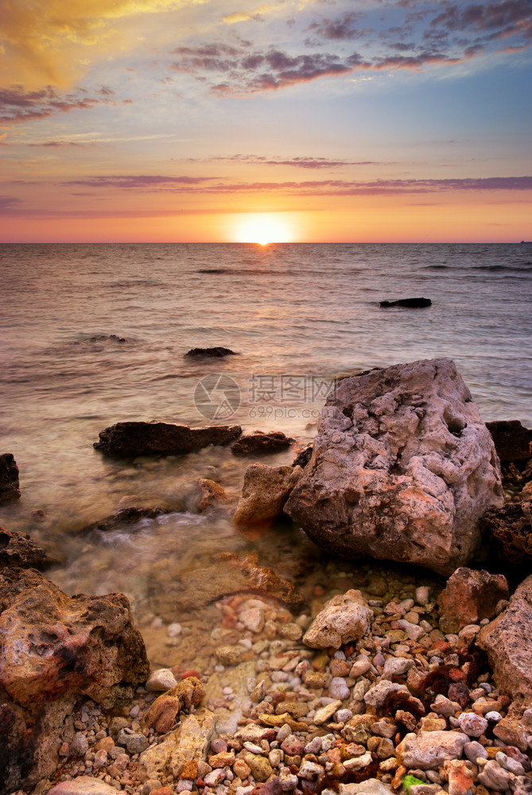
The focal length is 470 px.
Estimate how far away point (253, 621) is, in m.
3.89
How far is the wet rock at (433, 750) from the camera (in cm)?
242.0
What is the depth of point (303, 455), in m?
6.27
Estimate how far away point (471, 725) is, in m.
2.55
